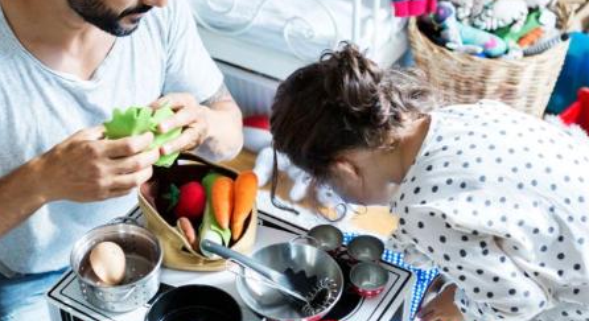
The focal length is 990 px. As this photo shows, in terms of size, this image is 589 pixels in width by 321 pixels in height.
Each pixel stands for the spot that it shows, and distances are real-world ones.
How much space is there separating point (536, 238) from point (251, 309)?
0.37 metres

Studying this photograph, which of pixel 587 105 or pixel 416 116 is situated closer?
pixel 416 116

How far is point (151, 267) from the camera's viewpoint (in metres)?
1.31

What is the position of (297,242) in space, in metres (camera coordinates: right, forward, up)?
(0.00, 1.32, -0.11)

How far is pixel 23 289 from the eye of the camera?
1673mm

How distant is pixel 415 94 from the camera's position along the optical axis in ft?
4.38

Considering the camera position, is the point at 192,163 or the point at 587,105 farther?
the point at 587,105

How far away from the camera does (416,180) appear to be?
1278mm

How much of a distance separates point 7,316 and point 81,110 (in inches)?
15.7

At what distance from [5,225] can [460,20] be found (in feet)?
4.59

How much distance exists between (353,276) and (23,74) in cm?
59

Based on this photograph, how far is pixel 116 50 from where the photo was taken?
5.11ft

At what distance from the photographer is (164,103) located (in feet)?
4.56

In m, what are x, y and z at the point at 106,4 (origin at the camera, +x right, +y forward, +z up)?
(-0.27, 1.40, 0.22)

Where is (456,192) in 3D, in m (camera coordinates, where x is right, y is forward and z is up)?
(0.20, 1.24, -0.04)

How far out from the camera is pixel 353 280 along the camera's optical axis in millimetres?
1295

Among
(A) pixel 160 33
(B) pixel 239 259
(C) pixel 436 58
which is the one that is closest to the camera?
(B) pixel 239 259

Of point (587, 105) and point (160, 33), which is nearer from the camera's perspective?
point (160, 33)

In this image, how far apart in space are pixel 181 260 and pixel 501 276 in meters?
0.41

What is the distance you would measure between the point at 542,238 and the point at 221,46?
1.24 m

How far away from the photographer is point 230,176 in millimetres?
1389

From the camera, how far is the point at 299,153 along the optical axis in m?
1.30

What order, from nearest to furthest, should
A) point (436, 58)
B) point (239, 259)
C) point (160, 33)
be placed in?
point (239, 259) < point (160, 33) < point (436, 58)
